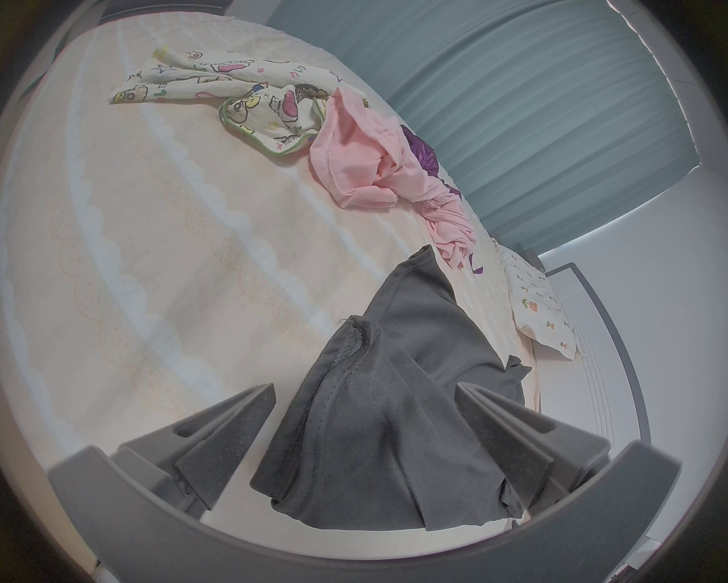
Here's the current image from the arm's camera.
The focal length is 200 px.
point (x=264, y=170) distance from lens: 14.3 cm
3D distance between point (x=497, y=221) and point (x=456, y=176): 46.9 cm
point (x=485, y=295) depth from viewpoint: 46.0 cm
depth reading for point (x=201, y=197): 10.3 cm
depth order point (x=371, y=115) vs point (x=367, y=414) - farther: Point (x=371, y=115)
camera depth of point (x=456, y=176): 119.5 cm
point (x=497, y=221) depth value: 128.3 cm
